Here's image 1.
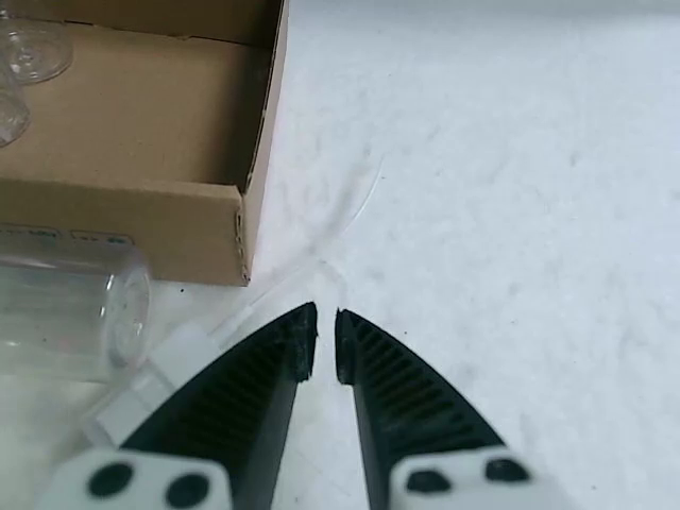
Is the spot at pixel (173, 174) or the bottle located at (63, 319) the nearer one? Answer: Of the two, the spot at pixel (173, 174) and the bottle located at (63, 319), the one nearest the camera is the bottle located at (63, 319).
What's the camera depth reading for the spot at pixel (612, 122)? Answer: The z-distance from the camera to the spot at pixel (612, 122) is 0.267 m.
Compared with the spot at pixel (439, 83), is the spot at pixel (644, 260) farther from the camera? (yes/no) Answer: No
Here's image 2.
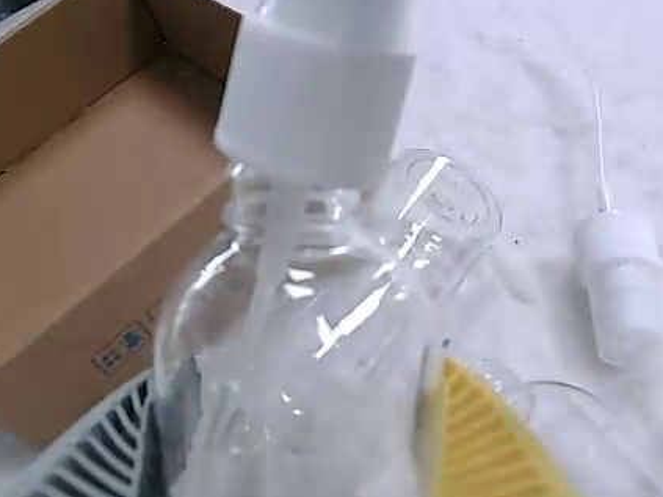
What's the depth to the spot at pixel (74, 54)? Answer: The spot at pixel (74, 54) lies at roughly 0.379 m from the camera.
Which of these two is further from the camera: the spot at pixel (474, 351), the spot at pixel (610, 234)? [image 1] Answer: Looking at the spot at pixel (474, 351) and the spot at pixel (610, 234), the one further back is the spot at pixel (610, 234).
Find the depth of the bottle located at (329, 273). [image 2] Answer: Along the camera's viewing axis, the bottle located at (329, 273) is 0.138 m out.
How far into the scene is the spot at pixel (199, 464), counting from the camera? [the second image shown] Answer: The distance between the lens and the spot at pixel (199, 464) is 0.131 m.
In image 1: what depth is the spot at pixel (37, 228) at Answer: The camera's distance to the spot at pixel (37, 228) comes out to 0.144 m.
